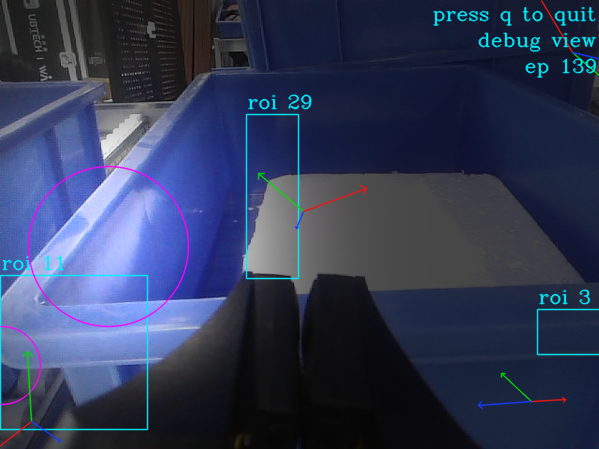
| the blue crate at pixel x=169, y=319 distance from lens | 0.158 meters |
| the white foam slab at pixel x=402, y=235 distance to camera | 0.379 meters |
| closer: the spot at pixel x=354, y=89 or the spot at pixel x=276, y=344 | the spot at pixel x=276, y=344 |
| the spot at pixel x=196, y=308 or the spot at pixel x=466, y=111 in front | the spot at pixel x=196, y=308 |
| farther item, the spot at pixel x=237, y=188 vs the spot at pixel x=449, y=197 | the spot at pixel x=237, y=188 |
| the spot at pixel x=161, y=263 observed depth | 0.313 meters |
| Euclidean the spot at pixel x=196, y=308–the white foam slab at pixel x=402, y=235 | 0.250 meters |
